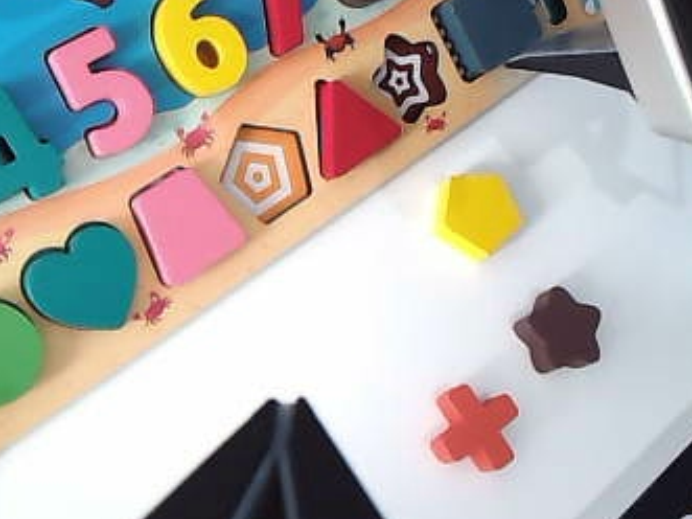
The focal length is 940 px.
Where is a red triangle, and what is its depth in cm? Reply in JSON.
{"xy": [356, 130], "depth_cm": 35.7}
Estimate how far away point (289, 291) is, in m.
0.35
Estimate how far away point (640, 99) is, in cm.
25.6
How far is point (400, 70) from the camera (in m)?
0.38
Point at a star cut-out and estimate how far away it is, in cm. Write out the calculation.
Location: (557, 333)
Endpoints: (515, 329), (596, 329)
Apparent span = 596 - 515 = 81 px
Physical span ~ 3.2 cm
Depth = focal length * physical span / apparent span = 940 * 3.2 / 81 = 37.1 cm
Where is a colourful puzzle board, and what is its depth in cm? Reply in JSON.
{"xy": [21, 68], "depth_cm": 30.7}
